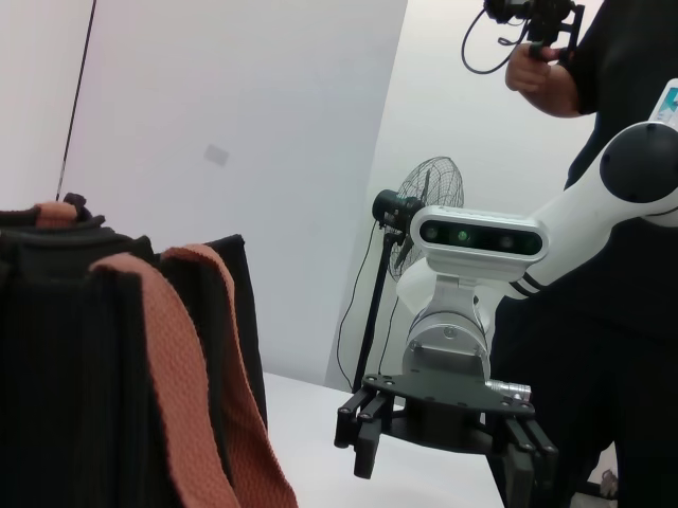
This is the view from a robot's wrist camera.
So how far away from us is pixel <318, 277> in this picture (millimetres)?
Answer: I'd estimate 859 millimetres.
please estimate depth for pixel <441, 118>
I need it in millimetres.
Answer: Looks like 2233 millimetres.
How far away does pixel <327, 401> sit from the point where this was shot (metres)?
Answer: Depth: 0.839 metres.
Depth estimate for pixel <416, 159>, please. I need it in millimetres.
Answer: Approximately 2254 millimetres.
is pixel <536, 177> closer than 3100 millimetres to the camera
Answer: Yep
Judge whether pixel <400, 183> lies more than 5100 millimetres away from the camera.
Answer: Nope
